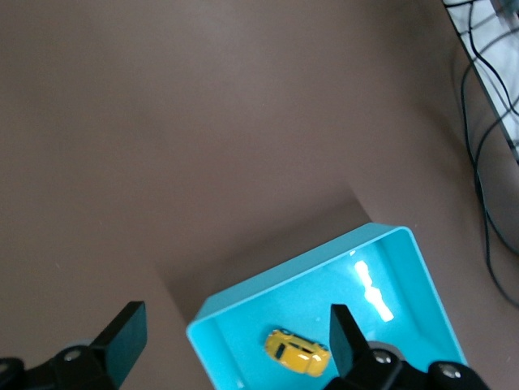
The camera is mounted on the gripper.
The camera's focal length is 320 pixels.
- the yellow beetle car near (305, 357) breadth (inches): 1.9
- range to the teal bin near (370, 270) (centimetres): 50.9
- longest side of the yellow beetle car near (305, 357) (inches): 4.0
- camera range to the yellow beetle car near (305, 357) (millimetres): 481
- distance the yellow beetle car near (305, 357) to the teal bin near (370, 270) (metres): 0.170
